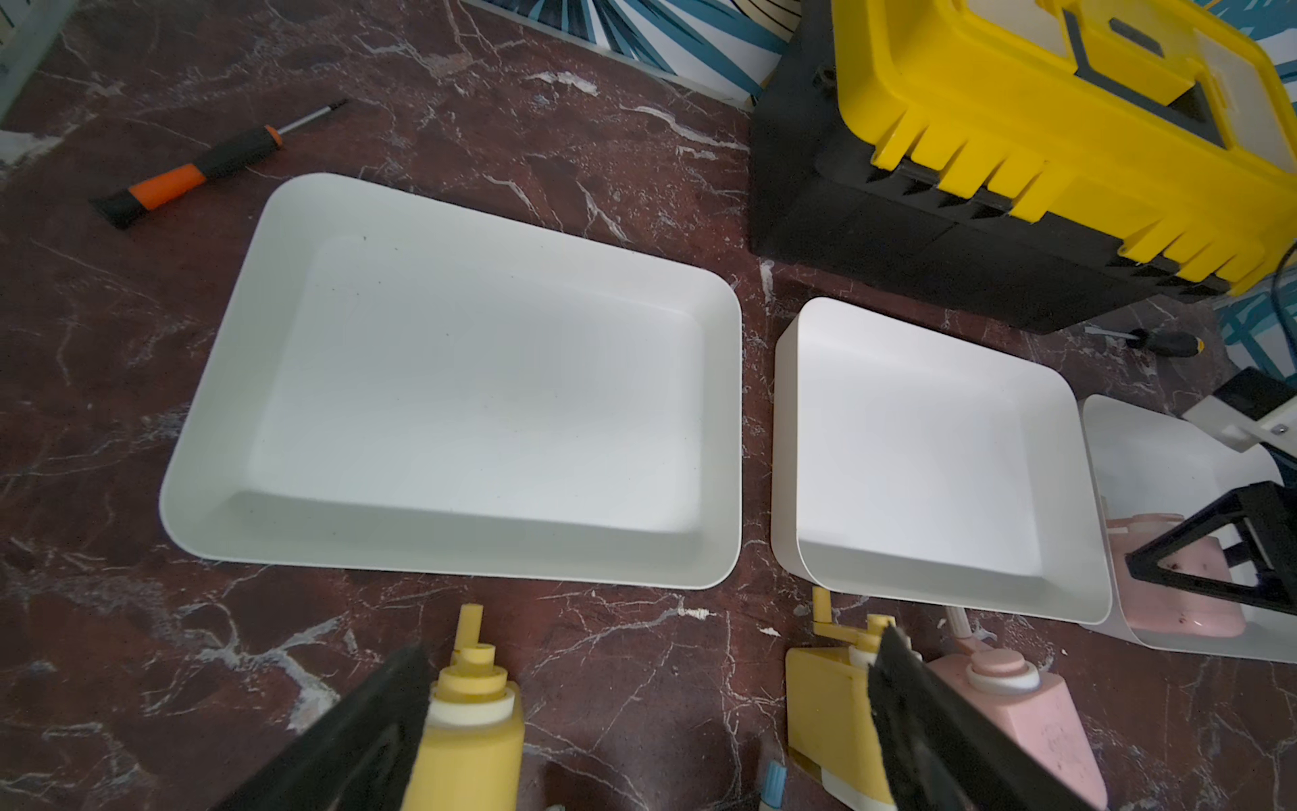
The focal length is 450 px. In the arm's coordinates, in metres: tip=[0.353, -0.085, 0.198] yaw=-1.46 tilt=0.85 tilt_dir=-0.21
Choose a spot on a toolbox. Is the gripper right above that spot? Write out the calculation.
Toolbox: at (1029, 161)
Where the gripper would land: (540, 603)
Error right in the picture ≈ 0.229 m
Error up in the picture ≈ 0.215 m
Picture right, in the arm's axes = (cos(yaw), sin(yaw)) = (cos(-1.46), sin(-1.46)) = (0.111, -0.994)
Picture up, in the arm's axes = (-sin(yaw), cos(yaw)) = (0.994, 0.111)
Move = error right * picture right + error up * picture up = 0.229 * (0.111, -0.994) + 0.215 * (0.994, 0.111) = (0.239, -0.204) m
Target = tip + move = (0.353, -0.085) + (0.239, -0.204) = (0.592, -0.289) m
Distance to move = sqrt(0.239^2 + (-0.204)^2) = 0.314 m
Lined up (within 0.02 m)? 0.314 >= 0.02, so no
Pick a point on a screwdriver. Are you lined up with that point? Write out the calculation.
Screwdriver: at (236, 153)
Where the gripper would land: (540, 603)
Error right in the picture ≈ -0.191 m
Error up in the picture ≈ 0.231 m
Picture right, in the arm's axes = (cos(yaw), sin(yaw)) = (cos(-1.46), sin(-1.46)) = (0.111, -0.994)
Picture up, in the arm's axes = (-sin(yaw), cos(yaw)) = (0.994, 0.111)
Move = error right * picture right + error up * picture up = -0.191 * (0.111, -0.994) + 0.231 * (0.994, 0.111) = (0.208, 0.215) m
Target = tip + move = (0.353, -0.085) + (0.208, 0.215) = (0.561, 0.130) m
Distance to move = sqrt(0.208^2 + 0.215^2) = 0.299 m
Lined up (within 0.02 m)? 0.299 >= 0.02, so no
